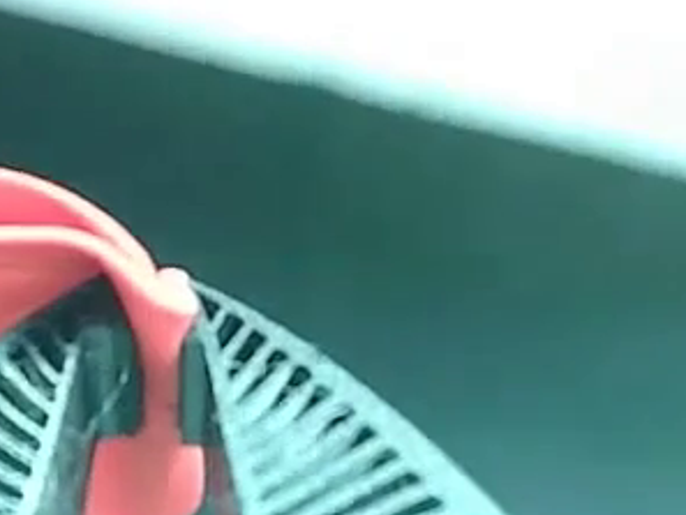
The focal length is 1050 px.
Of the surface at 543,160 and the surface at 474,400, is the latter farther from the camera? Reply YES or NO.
NO.

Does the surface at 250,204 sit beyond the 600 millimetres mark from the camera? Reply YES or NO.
NO.

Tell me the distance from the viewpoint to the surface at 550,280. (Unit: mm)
496 millimetres.

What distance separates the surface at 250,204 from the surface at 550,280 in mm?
140 millimetres.

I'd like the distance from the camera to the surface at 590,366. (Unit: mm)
482 millimetres.

